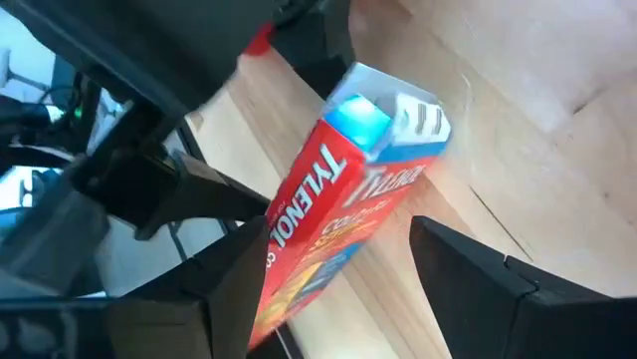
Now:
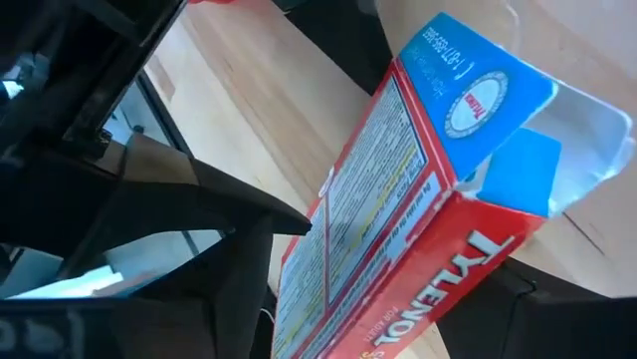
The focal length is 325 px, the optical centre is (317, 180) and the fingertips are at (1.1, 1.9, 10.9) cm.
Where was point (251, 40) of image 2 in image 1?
[272, 85]
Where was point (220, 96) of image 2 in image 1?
[242, 128]
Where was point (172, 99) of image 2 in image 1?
[200, 129]
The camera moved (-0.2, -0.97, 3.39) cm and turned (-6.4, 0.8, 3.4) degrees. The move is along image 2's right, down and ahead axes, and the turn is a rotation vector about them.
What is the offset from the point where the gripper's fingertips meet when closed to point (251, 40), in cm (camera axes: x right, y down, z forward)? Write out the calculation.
In image 1: (272, 85)
Lens distortion: small
Corrected for the turn = (272, 85) rotated by (6.4, -0.8, -3.4) degrees = (259, 47)
Shift in x = 259 - 251 = 8 px, too small to triangulate
Estimated depth ≈ 17.7 cm
Right of the camera = (x - centre x) · depth / focal length = (251 - 317) · 17.7 / 325 = -3.6 cm
Down from the camera = (y - centre y) · depth / focal length = (40 - 180) · 17.7 / 325 = -7.6 cm
From the fingertips = (right, down, depth) - fingertips = (-3.6, -7.6, 17.7) - (1.1, 1.9, 10.9) = (-4.7, -9.5, 6.8) cm
Is that point where the fingertips would close? no
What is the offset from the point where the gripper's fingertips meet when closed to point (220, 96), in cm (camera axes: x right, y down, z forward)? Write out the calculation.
In image 1: (242, 128)
Lens distortion: small
Corrected for the turn = (242, 128) rotated by (6.4, -0.8, -3.4) degrees = (231, 95)
Shift in x = 231 - 220 = 11 px
Pixels from centre = 231 - 317 = -86 px
Depth = (focal length · move right - pixels from centre · move ahead) / shift = (325 · (-0.2) - (-86) · 3.39) / 11 = (-65 - (-291.54)) / 11 = 226.54 / 11 = 20.6 cm
Right of the camera = (x - centre x) · depth / focal length = (220 - 317) · 20.6 / 325 = -6.1 cm
Down from the camera = (y - centre y) · depth / focal length = (96 - 180) · 20.6 / 325 = -5.3 cm
From the fingertips = (right, down, depth) - fingertips = (-6.1, -5.3, 20.6) - (1.1, 1.9, 10.9) = (-7.2, -7.2, 9.7) cm
Is that point where the fingertips would close? no
